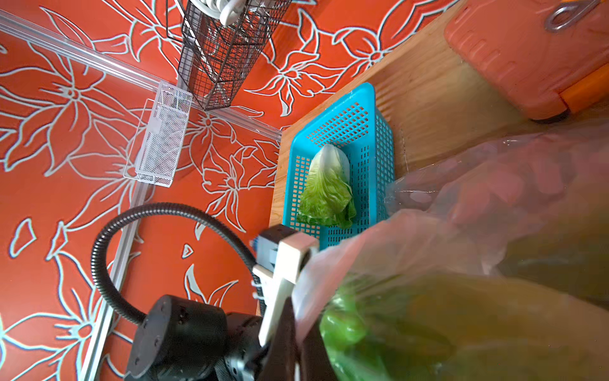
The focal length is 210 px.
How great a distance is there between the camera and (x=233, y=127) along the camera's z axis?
2.804 feet

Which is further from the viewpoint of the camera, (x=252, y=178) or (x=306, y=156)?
(x=252, y=178)

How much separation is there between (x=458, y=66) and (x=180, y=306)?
0.491 meters

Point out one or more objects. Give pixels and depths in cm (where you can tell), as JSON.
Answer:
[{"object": "clear zipper bag", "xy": [494, 198]}, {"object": "teal basket", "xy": [378, 138], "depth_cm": 36.1}]

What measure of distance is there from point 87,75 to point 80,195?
331 millimetres

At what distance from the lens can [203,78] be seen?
640mm

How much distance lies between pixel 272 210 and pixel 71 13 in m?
0.724

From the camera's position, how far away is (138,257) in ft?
2.100

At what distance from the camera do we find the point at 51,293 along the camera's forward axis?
1.767ft

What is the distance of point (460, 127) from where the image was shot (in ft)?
1.055

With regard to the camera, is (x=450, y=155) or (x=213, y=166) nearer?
(x=450, y=155)

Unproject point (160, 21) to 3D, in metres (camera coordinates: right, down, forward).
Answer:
(-0.322, -0.359, 0.500)

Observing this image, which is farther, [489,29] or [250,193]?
[250,193]

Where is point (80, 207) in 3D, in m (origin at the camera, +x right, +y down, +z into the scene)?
(-0.598, 0.056, 0.586)

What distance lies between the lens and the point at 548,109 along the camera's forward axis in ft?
0.710

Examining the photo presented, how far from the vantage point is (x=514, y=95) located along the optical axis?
23.5cm

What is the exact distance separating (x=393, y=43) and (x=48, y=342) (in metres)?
1.059

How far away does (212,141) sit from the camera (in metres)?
0.804
